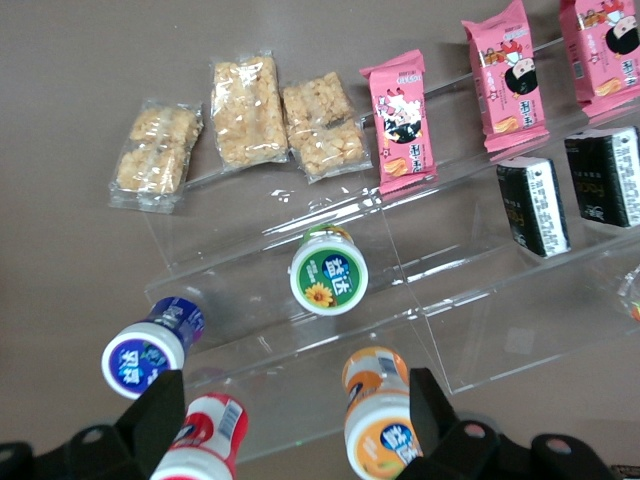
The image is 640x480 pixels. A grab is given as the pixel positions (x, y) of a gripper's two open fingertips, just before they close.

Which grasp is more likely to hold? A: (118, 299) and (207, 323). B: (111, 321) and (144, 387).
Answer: B

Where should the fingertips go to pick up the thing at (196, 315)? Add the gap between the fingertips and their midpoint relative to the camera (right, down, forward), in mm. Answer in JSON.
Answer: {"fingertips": [[120, 315], [177, 364]], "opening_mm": 60, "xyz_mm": [-140, 80, 307]}

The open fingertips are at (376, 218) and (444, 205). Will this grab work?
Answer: No

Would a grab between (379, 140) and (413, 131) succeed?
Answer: No

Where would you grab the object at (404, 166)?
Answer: [[361, 136], [429, 123]]

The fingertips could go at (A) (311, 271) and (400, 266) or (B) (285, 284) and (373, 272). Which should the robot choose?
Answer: B

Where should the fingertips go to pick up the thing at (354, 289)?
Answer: [[277, 270], [376, 264]]

